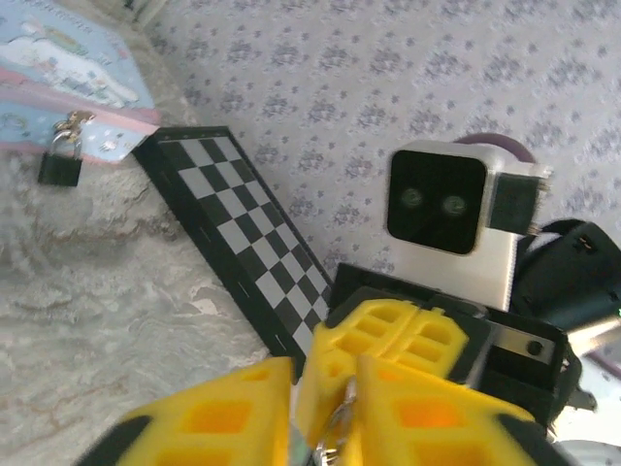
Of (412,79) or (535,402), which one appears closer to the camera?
(535,402)

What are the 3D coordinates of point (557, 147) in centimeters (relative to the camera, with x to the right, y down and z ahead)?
(35.9, -12.8, 55.8)

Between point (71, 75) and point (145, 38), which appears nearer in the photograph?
point (71, 75)

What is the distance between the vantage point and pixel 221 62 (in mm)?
688

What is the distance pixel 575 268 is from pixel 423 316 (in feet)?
0.375

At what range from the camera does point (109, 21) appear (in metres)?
0.565

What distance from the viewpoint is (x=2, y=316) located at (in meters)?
0.263

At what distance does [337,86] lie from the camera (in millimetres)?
636

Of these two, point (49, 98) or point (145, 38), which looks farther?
point (145, 38)

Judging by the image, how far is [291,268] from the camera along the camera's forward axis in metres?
0.541

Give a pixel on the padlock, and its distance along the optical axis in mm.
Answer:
(58, 168), 339 mm

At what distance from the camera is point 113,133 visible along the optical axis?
376 mm

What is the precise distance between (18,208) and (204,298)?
19.3cm

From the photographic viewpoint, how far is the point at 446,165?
0.493 ft

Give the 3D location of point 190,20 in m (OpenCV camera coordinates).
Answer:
(-0.227, -0.388, 0.688)

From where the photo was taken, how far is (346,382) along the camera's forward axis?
105 millimetres

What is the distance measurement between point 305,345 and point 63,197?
30.5cm

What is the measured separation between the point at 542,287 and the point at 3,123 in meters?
0.404
